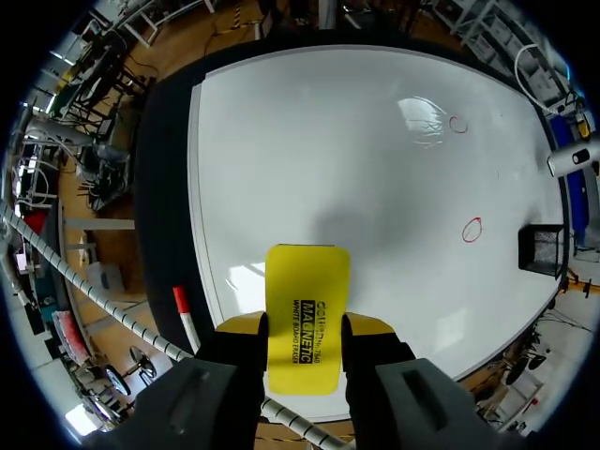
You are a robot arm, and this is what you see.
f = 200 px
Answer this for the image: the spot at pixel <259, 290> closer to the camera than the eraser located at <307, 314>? Nope
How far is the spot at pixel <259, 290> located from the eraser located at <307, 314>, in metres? Best guess: 0.126 m.
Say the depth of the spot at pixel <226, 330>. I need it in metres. Roughly 0.078 m from the viewpoint.
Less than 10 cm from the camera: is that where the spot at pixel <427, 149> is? Nope
